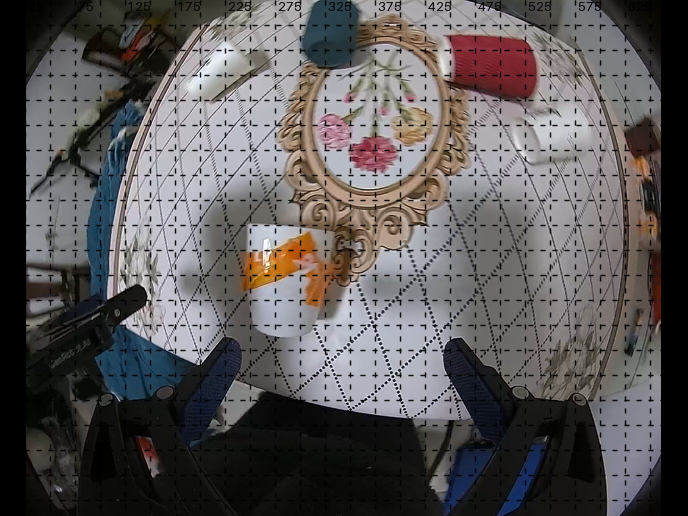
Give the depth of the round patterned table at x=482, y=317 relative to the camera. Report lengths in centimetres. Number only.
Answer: 22.7
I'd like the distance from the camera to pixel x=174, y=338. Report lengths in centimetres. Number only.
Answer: 29.9
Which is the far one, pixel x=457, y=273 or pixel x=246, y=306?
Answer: pixel x=246, y=306
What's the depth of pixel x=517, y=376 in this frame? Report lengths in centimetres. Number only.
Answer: 22.2
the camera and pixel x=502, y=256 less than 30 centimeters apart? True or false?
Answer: True.
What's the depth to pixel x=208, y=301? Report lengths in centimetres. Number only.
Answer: 28.2
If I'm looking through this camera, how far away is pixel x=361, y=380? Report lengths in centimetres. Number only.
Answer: 25.6
